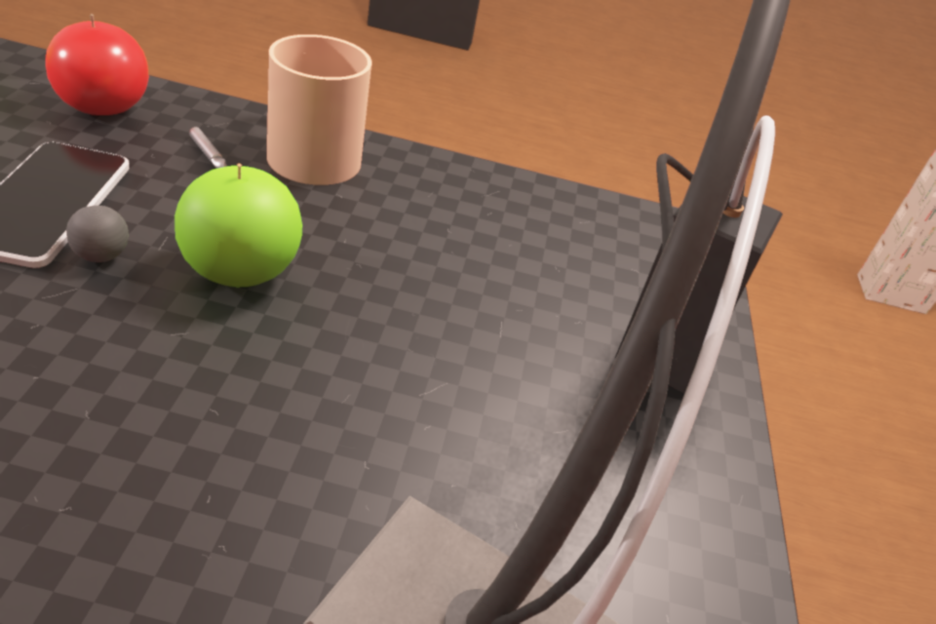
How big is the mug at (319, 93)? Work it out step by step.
Actual span ≈ 12.3 cm
Edge pixels: (316, 183), (321, 36)
Apparent span = √((321 - 316)² + (183 - 36)²) = 147 px
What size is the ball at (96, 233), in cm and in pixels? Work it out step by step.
Actual span ≈ 3.7 cm
Edge pixels: (76, 212), (118, 255)
Apparent span = √((118 - 76)² + (255 - 212)²) = 60 px
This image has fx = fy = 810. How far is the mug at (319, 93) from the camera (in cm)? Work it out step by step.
Distance = focal length · actual span / apparent span = 810 · 12.3 / 147 = 67.8 cm
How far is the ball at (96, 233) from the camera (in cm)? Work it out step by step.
Distance = focal length · actual span / apparent span = 810 · 3.7 / 60 = 50.0 cm
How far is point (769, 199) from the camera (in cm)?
218.0
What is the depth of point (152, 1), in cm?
242.7
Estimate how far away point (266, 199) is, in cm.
52.2
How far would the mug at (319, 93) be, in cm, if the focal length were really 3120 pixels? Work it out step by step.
Distance = focal length · actual span / apparent span = 3120 · 12.3 / 147 = 261.1 cm
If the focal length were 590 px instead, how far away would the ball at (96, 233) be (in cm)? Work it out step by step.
Distance = focal length · actual span / apparent span = 590 · 3.7 / 60 = 36.4 cm
